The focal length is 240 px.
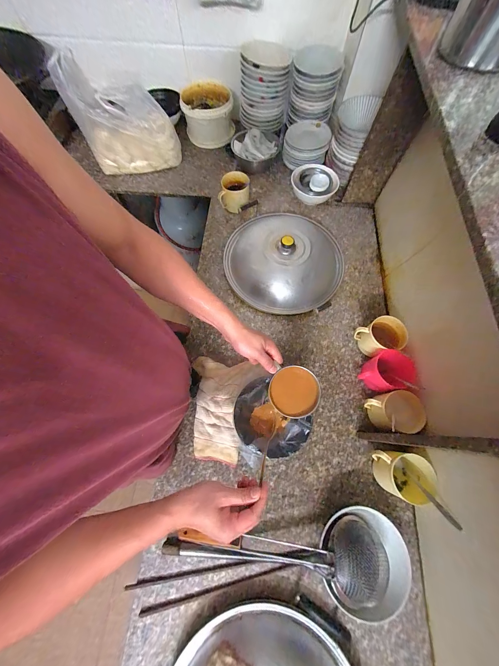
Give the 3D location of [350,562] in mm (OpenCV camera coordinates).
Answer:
(199, 454, 471)

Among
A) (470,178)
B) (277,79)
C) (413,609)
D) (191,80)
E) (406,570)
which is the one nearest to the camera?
(470,178)

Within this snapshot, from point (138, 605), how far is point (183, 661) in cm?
12.9

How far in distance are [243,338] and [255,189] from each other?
80.5 centimetres

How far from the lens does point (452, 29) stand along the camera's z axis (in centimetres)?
44.6

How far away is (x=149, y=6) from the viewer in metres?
0.85

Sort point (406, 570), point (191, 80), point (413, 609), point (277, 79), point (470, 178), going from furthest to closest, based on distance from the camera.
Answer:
point (191, 80)
point (277, 79)
point (413, 609)
point (406, 570)
point (470, 178)

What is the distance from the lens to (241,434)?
0.56 metres

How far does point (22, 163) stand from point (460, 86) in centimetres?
68.4

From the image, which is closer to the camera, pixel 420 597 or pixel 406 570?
pixel 406 570

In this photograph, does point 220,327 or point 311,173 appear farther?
point 311,173

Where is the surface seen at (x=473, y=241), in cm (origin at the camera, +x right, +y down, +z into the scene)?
(29.4, -12.0, 31.3)

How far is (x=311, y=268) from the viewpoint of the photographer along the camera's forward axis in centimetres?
72.8

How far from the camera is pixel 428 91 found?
1.477 ft

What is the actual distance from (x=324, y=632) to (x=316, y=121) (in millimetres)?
1477

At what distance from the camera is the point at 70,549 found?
31.1 centimetres

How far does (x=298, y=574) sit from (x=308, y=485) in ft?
0.56

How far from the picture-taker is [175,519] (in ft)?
1.16

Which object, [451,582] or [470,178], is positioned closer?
[470,178]

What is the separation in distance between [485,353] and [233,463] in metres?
0.63

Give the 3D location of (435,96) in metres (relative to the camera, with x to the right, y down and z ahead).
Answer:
(0.342, -0.433, 0.436)

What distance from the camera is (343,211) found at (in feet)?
3.01

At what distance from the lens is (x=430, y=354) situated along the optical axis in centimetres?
62.2
